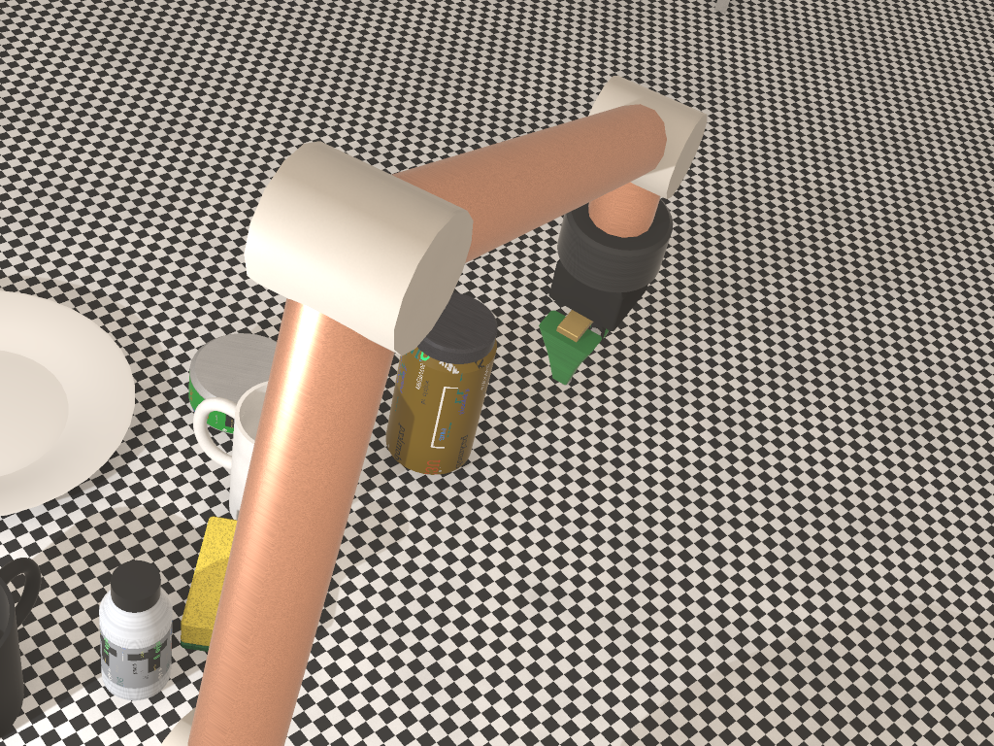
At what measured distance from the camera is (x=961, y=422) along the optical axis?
1240 mm

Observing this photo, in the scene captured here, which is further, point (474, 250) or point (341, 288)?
point (474, 250)

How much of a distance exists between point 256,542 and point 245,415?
422 mm

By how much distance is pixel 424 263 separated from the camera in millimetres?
492

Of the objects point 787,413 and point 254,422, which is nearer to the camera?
point 254,422

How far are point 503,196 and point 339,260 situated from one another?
0.13 metres

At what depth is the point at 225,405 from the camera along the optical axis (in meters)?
0.99

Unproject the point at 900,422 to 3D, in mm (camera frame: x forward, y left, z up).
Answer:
(1226, -355, -43)

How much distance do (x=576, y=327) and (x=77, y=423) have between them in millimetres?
384

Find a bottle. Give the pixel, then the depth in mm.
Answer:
[136,632], 857 mm

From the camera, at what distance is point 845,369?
1262 mm

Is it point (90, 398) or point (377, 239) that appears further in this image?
point (90, 398)

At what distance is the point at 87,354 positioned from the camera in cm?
109.2

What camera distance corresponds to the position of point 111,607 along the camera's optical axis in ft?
2.81

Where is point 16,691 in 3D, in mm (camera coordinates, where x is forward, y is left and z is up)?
(870, 300, -199)

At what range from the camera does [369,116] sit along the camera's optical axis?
1402mm

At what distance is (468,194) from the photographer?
0.57 metres

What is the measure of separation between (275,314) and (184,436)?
0.16 metres
